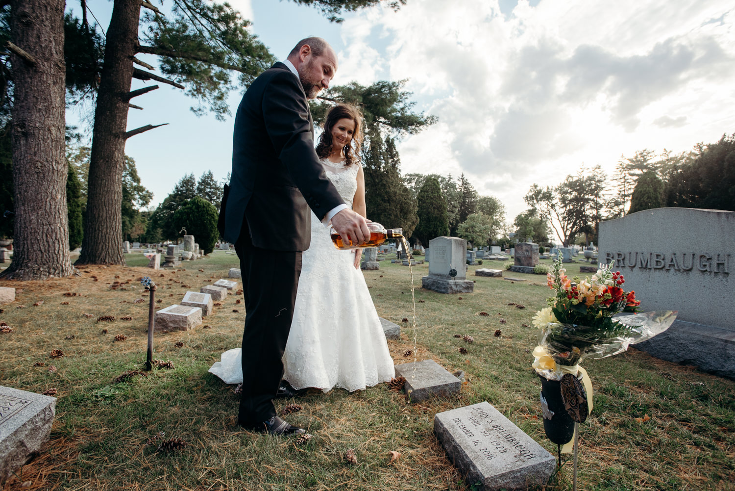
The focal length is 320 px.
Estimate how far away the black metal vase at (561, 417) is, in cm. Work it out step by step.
Edge pixels: (555, 380), (560, 445)
Physical span: about 33.3 cm
Span in pixels = sqrt((560 - 555)^2 + (445 - 380)^2) = 65 px
Distance = focal length * physical span / span in pixels = 320 * 33.3 / 65 = 163.9 cm
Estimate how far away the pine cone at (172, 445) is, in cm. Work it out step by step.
Edge pixels: (157, 447), (187, 443)
Physical span: about 17.6 cm
Span in pixels = sqrt((187 - 157)^2 + (447 - 443)^2) = 30 px
Distance = focal length * physical span / span in pixels = 320 * 17.6 / 30 = 187.7 cm
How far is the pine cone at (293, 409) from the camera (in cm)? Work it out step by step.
Edge pixels: (281, 413), (302, 405)
Physical span: about 15.9 cm
Span in pixels = sqrt((302 - 281)^2 + (413 - 405)^2) = 22 px
Distance = focal length * physical span / span in pixels = 320 * 15.9 / 22 = 231.3 cm
